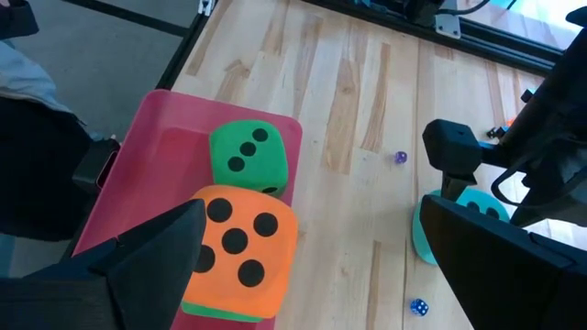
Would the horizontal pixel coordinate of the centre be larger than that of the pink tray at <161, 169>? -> yes
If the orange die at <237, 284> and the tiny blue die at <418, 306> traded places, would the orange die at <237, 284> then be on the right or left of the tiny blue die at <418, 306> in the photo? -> right
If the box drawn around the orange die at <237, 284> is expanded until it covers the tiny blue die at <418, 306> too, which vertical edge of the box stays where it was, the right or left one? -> left
